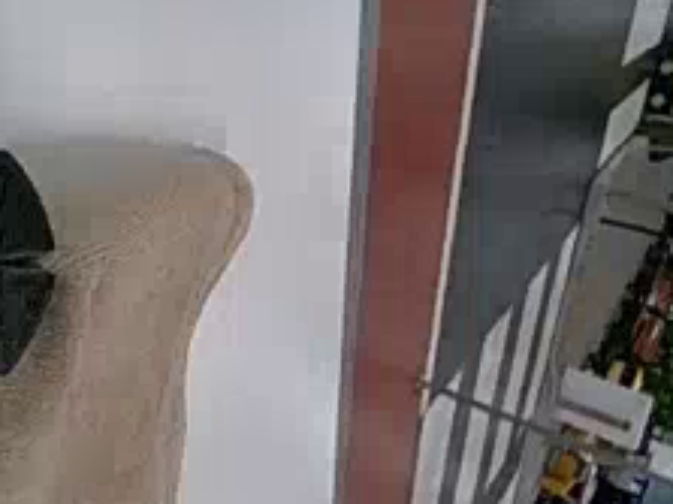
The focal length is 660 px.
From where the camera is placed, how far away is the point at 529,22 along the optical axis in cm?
353.9

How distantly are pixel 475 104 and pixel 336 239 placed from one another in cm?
281.8

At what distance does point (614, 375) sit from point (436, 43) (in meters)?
7.30

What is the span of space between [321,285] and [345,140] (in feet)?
0.37

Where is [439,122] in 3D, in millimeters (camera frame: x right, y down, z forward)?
(424, -549, 2831)

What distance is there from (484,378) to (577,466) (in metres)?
4.59

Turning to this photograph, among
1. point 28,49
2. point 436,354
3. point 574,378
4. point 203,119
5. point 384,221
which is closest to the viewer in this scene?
point 28,49

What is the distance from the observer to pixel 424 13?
2.43 meters

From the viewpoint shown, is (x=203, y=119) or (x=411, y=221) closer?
(x=203, y=119)

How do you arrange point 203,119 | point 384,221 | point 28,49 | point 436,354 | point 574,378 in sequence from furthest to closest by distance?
point 574,378, point 436,354, point 384,221, point 203,119, point 28,49

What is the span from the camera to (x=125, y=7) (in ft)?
0.94

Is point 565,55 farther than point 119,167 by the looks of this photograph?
Yes

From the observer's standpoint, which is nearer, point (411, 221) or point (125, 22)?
point (125, 22)

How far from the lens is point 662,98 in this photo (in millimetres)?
8206

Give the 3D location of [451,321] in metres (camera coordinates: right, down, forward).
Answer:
(0.641, 0.397, 3.810)

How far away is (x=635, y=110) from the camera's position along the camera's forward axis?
761.9 cm

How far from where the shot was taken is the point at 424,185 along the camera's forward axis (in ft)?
9.51

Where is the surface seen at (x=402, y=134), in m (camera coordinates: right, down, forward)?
(0.246, -0.451, 2.549)

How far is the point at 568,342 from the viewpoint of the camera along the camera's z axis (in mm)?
7840

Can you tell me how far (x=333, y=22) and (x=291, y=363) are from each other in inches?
9.79

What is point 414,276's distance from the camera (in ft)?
10.21

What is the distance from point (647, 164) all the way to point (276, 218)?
9231mm

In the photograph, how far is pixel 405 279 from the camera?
3.02m
